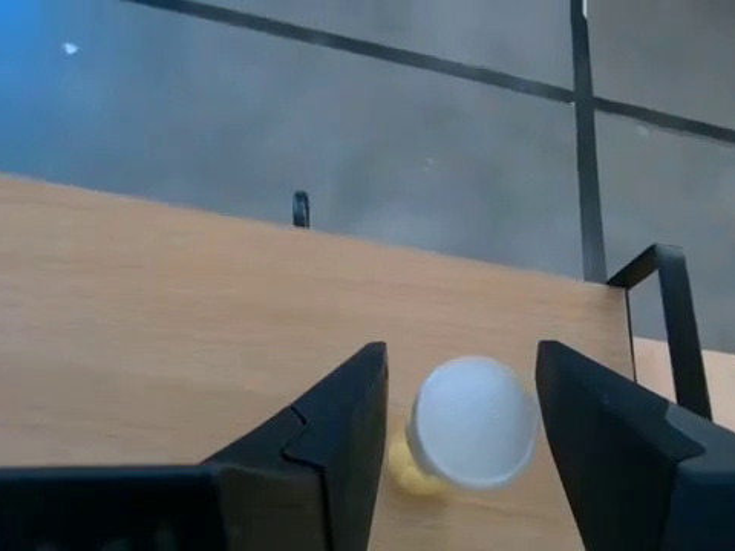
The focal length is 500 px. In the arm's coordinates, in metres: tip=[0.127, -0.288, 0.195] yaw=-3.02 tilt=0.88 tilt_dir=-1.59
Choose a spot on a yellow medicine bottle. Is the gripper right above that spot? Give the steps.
Yellow medicine bottle: pixel (470, 426)
Spot straight below the gripper: (471, 360)
Offset right in the picture ~ -0.002 m
Offset up in the picture ~ -0.015 m
Picture right, in the arm's axes = (cos(yaw), sin(yaw)) = (cos(-3.02), sin(-3.02)) = (-0.993, -0.121)
Picture up, in the arm's axes = (-sin(yaw), cos(yaw)) = (0.121, -0.993)
Move = offset right * picture right + offset up * picture up = -0.002 * (-0.993, -0.121) + (-0.015) * (0.121, -0.993) = (0.000, 0.015) m
New position = tip + move = (0.127, -0.288) + (0.000, 0.015) = (0.127, -0.273) m
Distance to move = sqrt(0.000**2 + 0.015**2) = 0.015 m
Lined up (within 0.02 m)? 0.015 < 0.02, so yes
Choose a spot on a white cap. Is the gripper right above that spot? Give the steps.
White cap: pixel (513, 421)
Spot straight below the gripper: (471, 360)
Offset right in the picture ~ 0.007 m
Offset up in the picture ~ -0.013 m
Picture right, in the arm's axes = (cos(yaw), sin(yaw)) = (cos(-3.02), sin(-3.02)) = (-0.993, -0.121)
Picture up, in the arm's axes = (-sin(yaw), cos(yaw)) = (0.121, -0.993)
Move = offset right * picture right + offset up * picture up = 0.007 * (-0.993, -0.121) + (-0.013) * (0.121, -0.993) = (-0.009, 0.012) m
New position = tip + move = (0.127, -0.288) + (-0.009, 0.012) = (0.118, -0.276) m
Distance to move = sqrt((-0.009)**2 + 0.012**2) = 0.015 m
Lined up (within 0.02 m)? 0.015 < 0.02, so yes
